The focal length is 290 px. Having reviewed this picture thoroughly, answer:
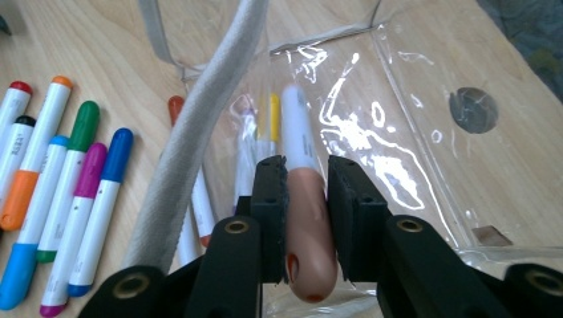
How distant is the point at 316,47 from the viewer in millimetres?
290

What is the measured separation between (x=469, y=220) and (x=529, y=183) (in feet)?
0.237

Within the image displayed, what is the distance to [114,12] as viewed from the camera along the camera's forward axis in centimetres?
28.9

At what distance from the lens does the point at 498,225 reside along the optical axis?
0.839 ft

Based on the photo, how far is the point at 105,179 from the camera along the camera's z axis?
0.233 metres

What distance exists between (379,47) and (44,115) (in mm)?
316

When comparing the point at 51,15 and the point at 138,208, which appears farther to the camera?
the point at 51,15

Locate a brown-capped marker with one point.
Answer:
(306, 232)

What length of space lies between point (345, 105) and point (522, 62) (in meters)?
0.198

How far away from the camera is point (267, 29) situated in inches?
11.50

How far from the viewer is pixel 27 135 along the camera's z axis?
24.2 centimetres

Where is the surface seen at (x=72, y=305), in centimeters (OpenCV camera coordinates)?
(-16.3, 11.5, 22.4)

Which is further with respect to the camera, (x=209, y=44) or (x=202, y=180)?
(x=209, y=44)

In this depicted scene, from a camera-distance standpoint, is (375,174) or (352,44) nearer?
(375,174)

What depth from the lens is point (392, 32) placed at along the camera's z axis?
29.9 centimetres

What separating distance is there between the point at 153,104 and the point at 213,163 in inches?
3.11

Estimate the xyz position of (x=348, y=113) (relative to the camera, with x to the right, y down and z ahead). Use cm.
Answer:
(6.4, -4.4, 27.4)

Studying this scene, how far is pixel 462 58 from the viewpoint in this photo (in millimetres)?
297
